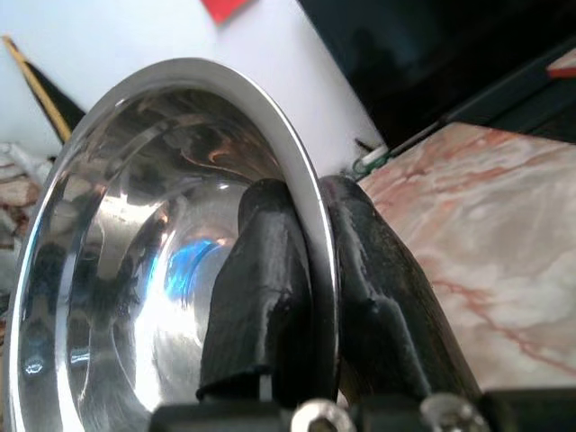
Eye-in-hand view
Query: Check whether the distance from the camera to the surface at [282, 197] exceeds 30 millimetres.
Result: Yes
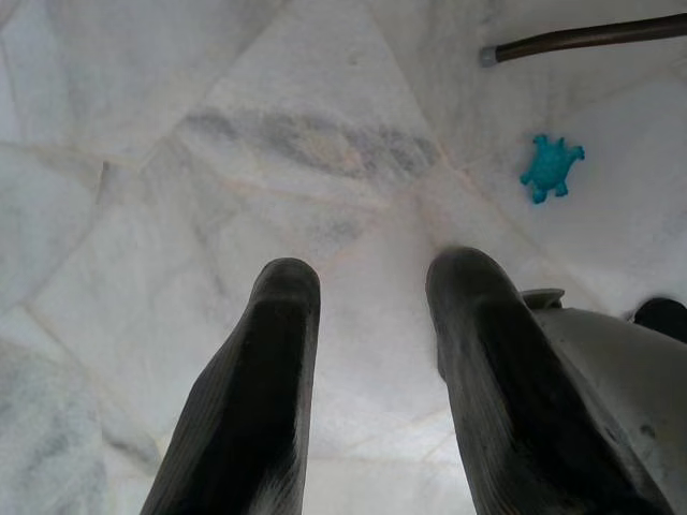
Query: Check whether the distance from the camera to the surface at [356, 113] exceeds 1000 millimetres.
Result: No
